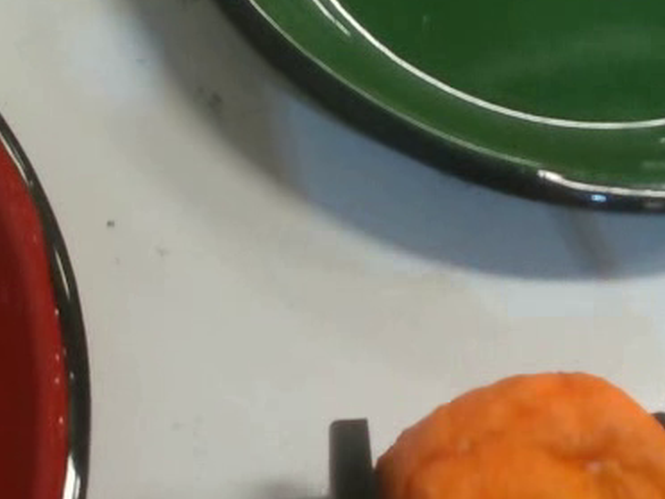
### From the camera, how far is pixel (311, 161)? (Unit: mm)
Its depth is about 252 millimetres.

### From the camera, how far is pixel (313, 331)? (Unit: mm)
Its depth is about 236 millimetres.

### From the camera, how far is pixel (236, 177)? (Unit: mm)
Its depth is about 249 millimetres.

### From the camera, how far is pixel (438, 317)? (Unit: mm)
Its depth is about 240 millimetres.

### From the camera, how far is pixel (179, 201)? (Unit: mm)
Its depth is about 246 millimetres.

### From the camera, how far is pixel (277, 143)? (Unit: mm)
Its depth is about 254 millimetres.

